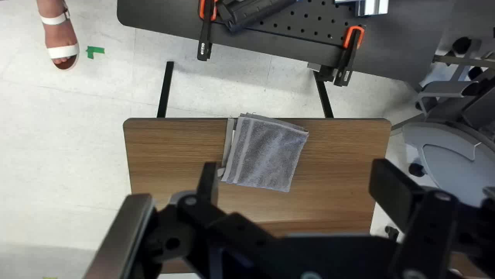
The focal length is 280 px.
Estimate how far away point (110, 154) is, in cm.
146.7
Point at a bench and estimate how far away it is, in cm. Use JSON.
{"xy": [332, 174], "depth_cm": 69.7}
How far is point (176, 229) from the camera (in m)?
0.111
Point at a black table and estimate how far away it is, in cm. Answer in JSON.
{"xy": [162, 15], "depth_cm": 56.2}
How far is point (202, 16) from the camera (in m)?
0.548
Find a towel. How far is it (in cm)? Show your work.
Location: (268, 153)
Opposite edges: (224, 145), (297, 161)
Size in the image = sqrt((297 - 224)^2 + (161 - 145)^2) = 75 px
Actual size ≈ 17.4 cm
Distance from the camera = focal length * actual size / size in the image = 280 * 17.4 / 75 = 65.0 cm
